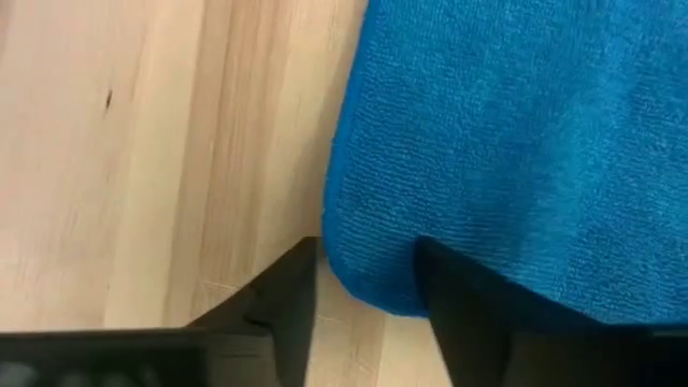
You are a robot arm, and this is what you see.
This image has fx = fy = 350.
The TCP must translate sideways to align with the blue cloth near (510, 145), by 0.04 m to the right.
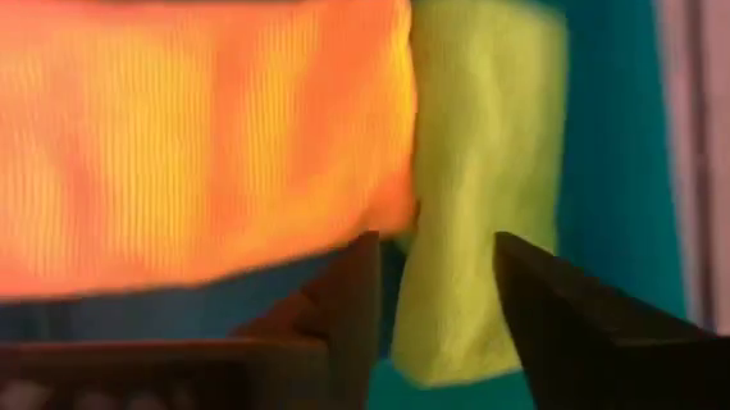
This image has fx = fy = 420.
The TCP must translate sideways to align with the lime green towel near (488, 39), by 0.02 m to the right.
